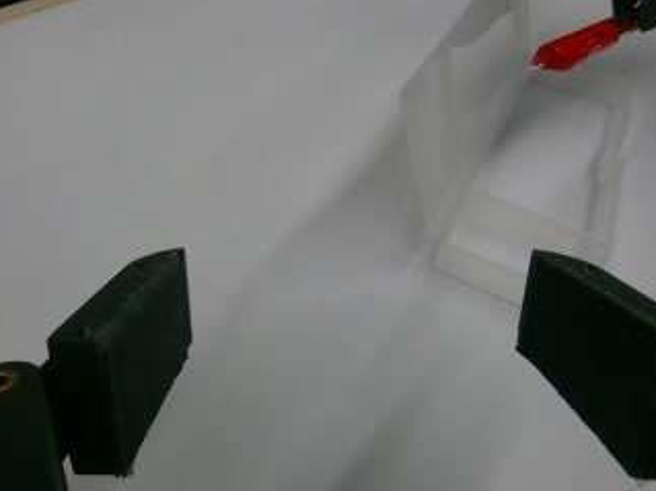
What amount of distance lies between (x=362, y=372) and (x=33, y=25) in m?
0.371

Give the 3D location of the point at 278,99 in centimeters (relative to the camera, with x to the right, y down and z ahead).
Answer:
(-3.4, -10.0, 30.3)

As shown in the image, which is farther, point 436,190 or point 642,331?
point 436,190

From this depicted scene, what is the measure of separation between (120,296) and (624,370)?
0.278 feet

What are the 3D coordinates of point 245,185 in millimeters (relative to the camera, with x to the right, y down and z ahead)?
(-46, -33, 249)

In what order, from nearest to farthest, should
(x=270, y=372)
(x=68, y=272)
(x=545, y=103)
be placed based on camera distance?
(x=270, y=372) < (x=68, y=272) < (x=545, y=103)

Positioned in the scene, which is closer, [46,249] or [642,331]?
[642,331]

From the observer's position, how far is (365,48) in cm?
35.5

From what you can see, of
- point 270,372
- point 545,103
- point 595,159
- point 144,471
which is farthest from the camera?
point 545,103

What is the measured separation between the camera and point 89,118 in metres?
0.277

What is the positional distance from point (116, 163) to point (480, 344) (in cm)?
21.7

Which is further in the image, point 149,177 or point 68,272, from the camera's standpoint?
point 149,177

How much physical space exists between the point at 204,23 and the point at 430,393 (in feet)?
1.103

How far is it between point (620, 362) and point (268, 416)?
12.9 cm

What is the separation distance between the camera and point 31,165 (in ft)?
0.814

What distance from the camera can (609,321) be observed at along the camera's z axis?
7.6 cm

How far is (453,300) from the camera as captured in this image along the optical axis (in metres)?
0.211

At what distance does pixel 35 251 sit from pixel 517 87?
327 millimetres

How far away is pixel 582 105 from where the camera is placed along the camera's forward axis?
323mm

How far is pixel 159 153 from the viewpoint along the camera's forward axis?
0.856 ft

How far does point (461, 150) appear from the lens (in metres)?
0.226

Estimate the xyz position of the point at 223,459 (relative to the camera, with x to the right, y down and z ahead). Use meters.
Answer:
(-0.038, 0.078, 0.161)

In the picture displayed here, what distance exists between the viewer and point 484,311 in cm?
20.9
